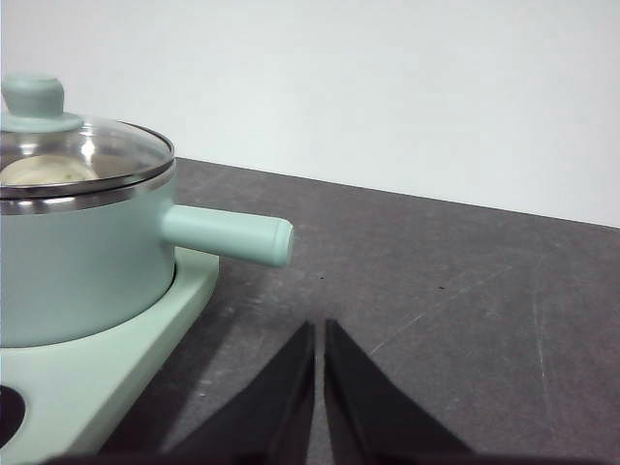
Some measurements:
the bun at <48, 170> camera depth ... 10.8 in.
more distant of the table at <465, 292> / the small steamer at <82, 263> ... The table.
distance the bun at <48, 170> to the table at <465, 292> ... 15.3 in.
